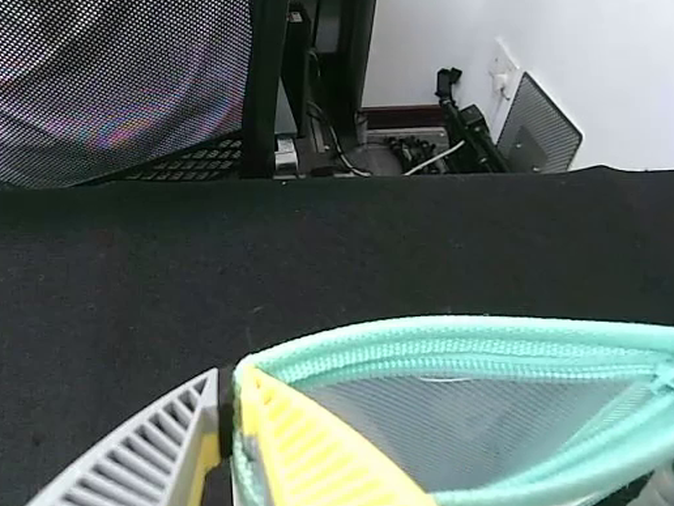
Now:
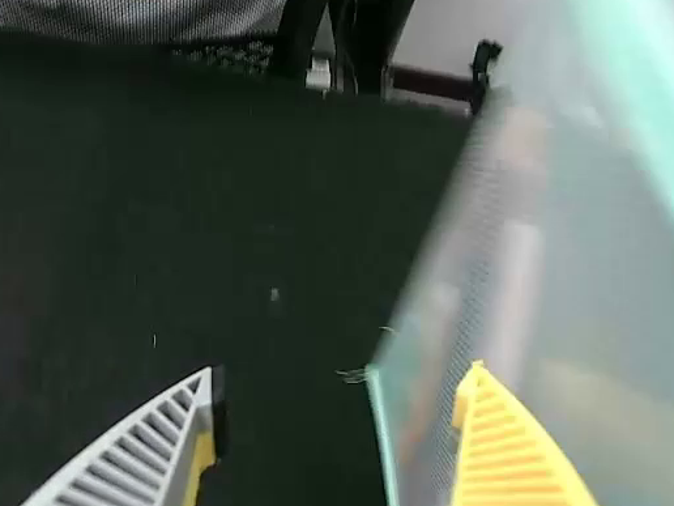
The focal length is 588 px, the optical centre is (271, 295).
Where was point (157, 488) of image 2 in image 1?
on the gripper
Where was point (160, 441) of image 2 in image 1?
on the gripper
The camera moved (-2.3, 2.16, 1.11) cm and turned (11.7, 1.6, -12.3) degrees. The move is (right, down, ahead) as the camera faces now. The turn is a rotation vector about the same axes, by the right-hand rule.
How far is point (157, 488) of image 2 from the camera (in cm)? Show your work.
Same point in image 1: it moves with the camera, so can't triangulate
Estimated depth ~ 10.0 cm
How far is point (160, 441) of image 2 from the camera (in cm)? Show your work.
Same point in image 1: it moves with the camera, so can't triangulate
Estimated depth ~ 11.2 cm
